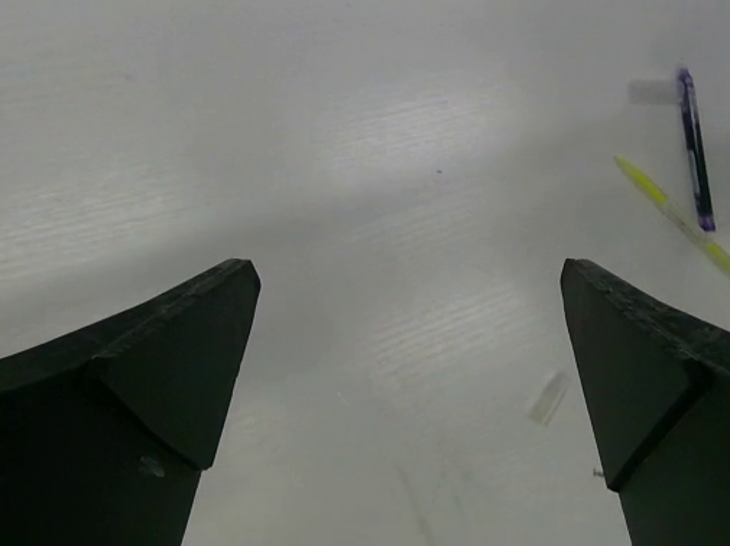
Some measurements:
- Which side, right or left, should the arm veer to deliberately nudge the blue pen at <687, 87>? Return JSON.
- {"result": "right"}
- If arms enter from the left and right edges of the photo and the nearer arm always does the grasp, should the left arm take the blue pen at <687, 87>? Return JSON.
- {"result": "no"}
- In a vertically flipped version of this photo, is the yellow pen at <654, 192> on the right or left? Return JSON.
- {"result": "right"}
